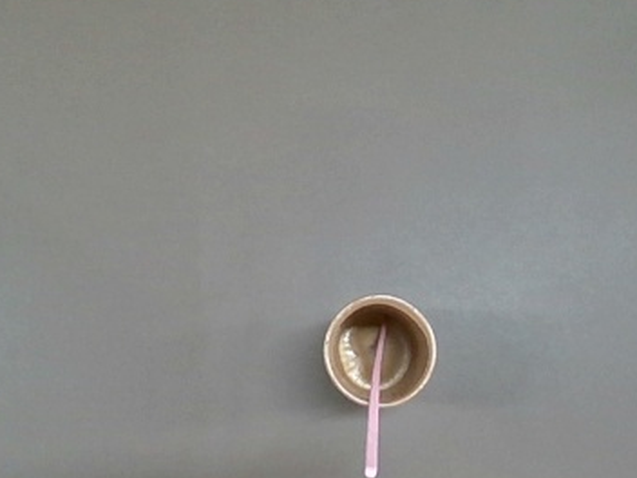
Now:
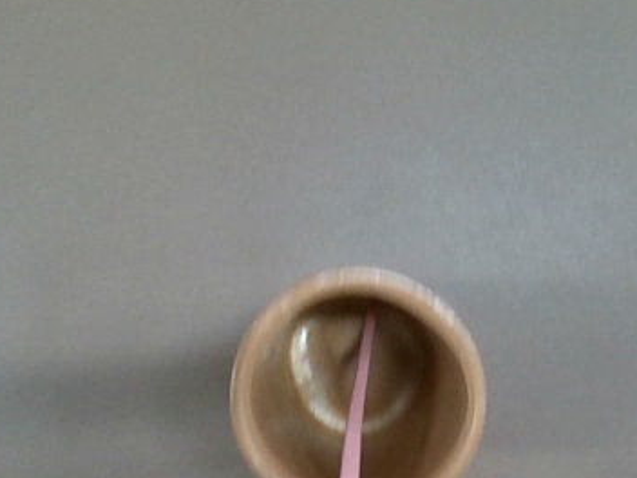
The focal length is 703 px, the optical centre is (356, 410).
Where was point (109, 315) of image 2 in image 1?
[240, 323]
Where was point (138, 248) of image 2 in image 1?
[258, 287]
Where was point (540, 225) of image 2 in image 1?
[476, 281]
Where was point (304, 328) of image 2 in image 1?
[348, 332]
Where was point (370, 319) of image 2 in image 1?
[383, 328]
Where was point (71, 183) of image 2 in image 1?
[224, 251]
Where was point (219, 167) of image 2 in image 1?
[305, 245]
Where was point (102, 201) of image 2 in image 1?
[240, 261]
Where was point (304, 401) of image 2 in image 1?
[346, 371]
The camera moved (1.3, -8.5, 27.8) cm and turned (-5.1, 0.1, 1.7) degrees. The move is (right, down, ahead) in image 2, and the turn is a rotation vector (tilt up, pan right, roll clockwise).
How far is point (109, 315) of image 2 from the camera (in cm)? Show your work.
Same point in image 1: (240, 323)
Lens distortion: small
Without the rotation = (240, 323) rotated by (5.1, -0.1, -1.7) degrees = (233, 262)
Parallax in x = 233 - 109 = 124 px
Pixels from centre = 233 - 356 = -123 px
Depth = (focal length × move right - pixels from centre × move ahead) / parallax = (703 × 1.3 - (-123) × 27.8) / 124 = (913.9 - (-3419.4)) / 124 = 4333.3 / 124 = 34.9 cm
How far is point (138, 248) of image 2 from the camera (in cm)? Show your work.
Same point in image 1: (258, 287)
Lens distortion: small
Without the rotation = (258, 287) rotated by (5.1, -0.1, -1.7) degrees = (250, 224)
Parallax in x = 250 - 138 = 112 px
Pixels from centre = 250 - 356 = -106 px
Depth = (focal length × move right - pixels from centre × move ahead) / parallax = (703 × 1.3 - (-106) × 27.8) / 112 = (913.9 - (-2946.8)) / 112 = 3860.7 / 112 = 34.5 cm
